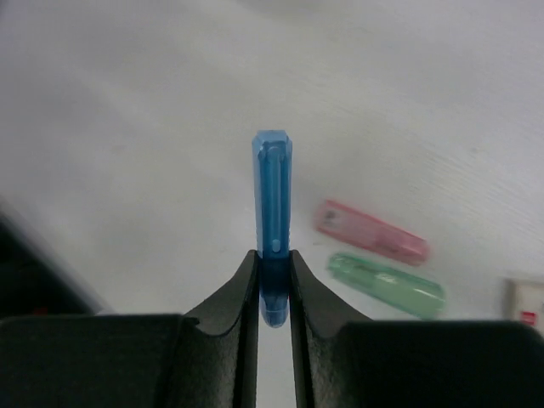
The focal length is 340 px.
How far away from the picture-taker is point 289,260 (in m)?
0.130

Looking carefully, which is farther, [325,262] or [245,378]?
[325,262]

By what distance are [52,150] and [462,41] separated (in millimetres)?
464

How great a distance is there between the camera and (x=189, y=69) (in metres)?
0.347

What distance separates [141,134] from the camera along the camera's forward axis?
14.44 inches

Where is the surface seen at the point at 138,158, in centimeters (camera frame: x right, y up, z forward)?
(-15.4, 5.6, 36.7)

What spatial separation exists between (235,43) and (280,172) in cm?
25.4

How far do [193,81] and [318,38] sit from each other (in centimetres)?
13.4

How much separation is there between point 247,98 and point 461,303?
0.829 ft

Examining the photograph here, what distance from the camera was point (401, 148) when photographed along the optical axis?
26.7cm

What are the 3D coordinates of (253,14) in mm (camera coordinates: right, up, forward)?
(-24, 189, 321)

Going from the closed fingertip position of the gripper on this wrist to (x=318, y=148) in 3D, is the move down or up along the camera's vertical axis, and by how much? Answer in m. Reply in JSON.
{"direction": "up", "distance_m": 0.071}

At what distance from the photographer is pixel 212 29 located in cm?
33.8

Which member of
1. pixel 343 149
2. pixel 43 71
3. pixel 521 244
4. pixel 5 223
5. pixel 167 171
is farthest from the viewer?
pixel 43 71

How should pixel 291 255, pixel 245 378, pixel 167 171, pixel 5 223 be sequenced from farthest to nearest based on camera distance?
pixel 5 223, pixel 167 171, pixel 291 255, pixel 245 378

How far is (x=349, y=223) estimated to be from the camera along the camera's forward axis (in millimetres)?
279

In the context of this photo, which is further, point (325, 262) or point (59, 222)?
point (59, 222)

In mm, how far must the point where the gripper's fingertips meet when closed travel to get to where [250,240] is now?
166

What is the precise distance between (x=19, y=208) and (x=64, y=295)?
0.535ft

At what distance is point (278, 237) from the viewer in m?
0.132

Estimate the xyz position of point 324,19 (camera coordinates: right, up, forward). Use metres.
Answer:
(0.040, 0.169, 0.295)

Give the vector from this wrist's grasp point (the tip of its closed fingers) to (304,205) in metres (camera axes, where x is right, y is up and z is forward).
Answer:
(0.024, 0.021, 0.146)

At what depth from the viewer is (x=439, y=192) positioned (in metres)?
0.256

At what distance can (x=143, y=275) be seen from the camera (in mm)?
358

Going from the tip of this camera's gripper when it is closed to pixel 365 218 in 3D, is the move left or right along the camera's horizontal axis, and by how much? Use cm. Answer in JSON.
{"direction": "right", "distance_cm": 7.0}

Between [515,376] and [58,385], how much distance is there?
0.042 meters
